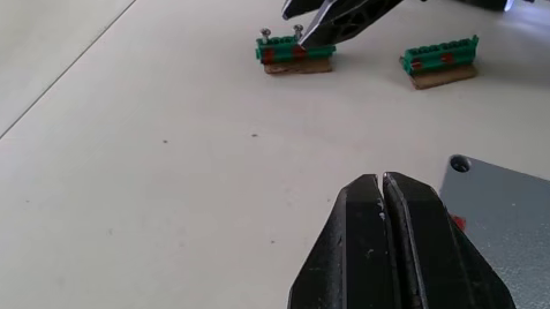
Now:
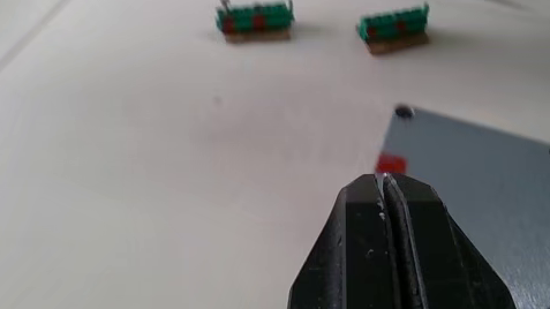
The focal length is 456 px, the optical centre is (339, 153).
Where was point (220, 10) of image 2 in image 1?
[260, 41]
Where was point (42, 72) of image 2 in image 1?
[80, 102]
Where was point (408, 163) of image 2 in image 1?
[466, 221]
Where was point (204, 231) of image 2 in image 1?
[240, 280]
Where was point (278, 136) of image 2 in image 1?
[318, 177]
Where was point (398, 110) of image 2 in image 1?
[453, 162]
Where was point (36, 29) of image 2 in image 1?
[76, 58]
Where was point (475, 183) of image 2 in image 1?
[542, 249]
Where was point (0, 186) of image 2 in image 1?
[34, 223]
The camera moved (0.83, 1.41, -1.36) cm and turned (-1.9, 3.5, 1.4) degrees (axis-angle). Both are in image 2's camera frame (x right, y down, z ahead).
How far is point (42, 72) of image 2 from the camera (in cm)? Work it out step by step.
In image 1: (80, 102)
Lens distortion: too large to triangulate
Depth by eye ≈ 26.1 cm
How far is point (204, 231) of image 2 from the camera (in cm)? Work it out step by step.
In image 1: (240, 280)
Lens distortion: small
With the camera's turn undone = (240, 280) rotated by (1.9, -3.5, -1.4) degrees = (214, 268)
Parallax in y = 268 − 231 = 37 px
Pixels from centre = 268 − 153 = 115 px
Depth = (focal length × move down − pixels from centre × move ahead) ÷ parallax = (456 × 1.41 − 115 × (-1.36)) ÷ 37 = (642.96 − (-156.4)) ÷ 37 = 799.36 ÷ 37 = 21.6 cm
